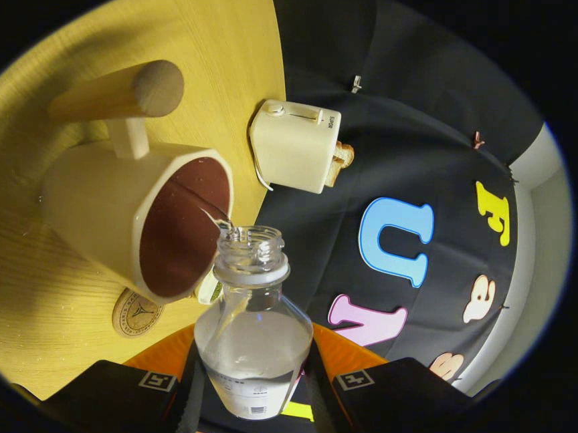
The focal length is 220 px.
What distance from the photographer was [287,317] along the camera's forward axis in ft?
0.305

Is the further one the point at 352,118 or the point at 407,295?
the point at 352,118

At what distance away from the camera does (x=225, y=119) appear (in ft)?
0.930

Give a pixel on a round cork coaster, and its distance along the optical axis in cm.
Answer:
[135,313], 16.9 cm

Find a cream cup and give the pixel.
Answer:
(138, 217)

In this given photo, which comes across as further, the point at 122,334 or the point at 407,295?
the point at 407,295

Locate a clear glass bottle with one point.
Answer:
[252, 331]

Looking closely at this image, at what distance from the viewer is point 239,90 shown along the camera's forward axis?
0.954 feet

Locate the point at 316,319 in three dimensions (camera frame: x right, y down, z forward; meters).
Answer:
(0.093, 0.357, 0.602)

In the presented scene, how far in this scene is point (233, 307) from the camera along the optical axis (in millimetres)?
87

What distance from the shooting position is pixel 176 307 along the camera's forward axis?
10.90 inches

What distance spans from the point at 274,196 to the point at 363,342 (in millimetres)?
635

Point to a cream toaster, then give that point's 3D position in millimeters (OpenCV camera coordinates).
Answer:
(295, 146), at (14, -138, 361)

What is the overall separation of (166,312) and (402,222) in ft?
2.433

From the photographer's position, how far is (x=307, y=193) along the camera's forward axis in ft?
2.350

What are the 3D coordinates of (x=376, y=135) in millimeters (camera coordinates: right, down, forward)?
(370, -381, 797)

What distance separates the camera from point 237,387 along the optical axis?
0.077 meters

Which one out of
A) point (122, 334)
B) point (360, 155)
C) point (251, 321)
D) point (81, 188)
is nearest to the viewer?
point (81, 188)

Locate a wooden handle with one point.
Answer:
[125,93]

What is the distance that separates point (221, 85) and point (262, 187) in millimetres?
393

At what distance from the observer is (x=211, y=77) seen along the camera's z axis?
207 mm

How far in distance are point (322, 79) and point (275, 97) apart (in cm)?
49.3
